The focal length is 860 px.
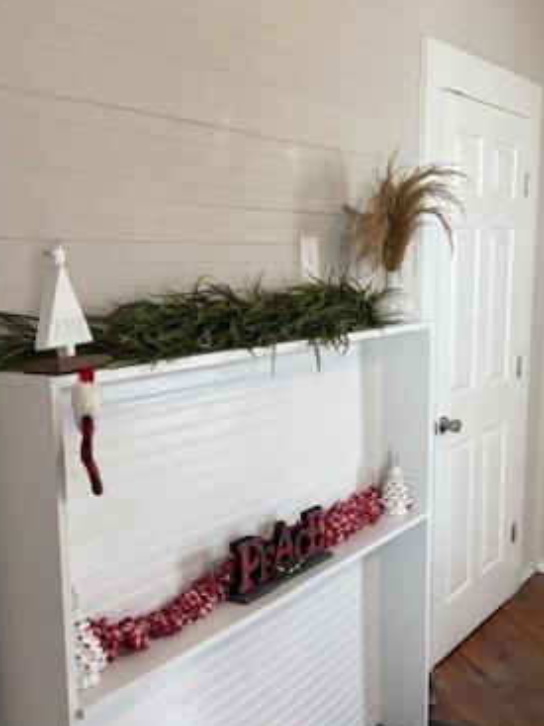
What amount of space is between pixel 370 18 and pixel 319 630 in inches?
65.9

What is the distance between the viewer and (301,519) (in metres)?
2.07

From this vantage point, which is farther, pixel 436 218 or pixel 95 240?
pixel 436 218

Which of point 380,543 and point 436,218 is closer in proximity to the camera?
point 380,543

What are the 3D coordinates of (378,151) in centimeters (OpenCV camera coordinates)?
(31, -60, 248)

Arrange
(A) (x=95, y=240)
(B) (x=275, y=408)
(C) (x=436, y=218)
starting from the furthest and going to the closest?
1. (C) (x=436, y=218)
2. (B) (x=275, y=408)
3. (A) (x=95, y=240)

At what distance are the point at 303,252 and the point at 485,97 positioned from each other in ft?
4.17

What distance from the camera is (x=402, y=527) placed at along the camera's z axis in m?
2.33

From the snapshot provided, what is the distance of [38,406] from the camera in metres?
1.34

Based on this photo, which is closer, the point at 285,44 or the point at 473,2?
the point at 285,44

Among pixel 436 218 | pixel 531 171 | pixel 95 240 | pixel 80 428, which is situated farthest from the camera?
pixel 531 171

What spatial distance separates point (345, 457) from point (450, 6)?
1.50m

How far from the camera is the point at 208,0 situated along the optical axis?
1.85 m

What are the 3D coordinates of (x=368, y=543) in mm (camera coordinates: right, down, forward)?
(254, 471, 2197)

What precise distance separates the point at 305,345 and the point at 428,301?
38.6 inches

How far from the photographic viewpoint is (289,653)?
7.11 ft

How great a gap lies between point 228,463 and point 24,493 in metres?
0.62

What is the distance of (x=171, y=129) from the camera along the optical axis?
1.77 meters

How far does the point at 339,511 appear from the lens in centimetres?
224

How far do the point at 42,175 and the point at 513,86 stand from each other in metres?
2.25

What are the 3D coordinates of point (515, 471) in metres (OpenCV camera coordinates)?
(1.04, 0.47, 3.58)

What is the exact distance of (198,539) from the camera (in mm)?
1847

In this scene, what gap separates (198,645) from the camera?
1.60m
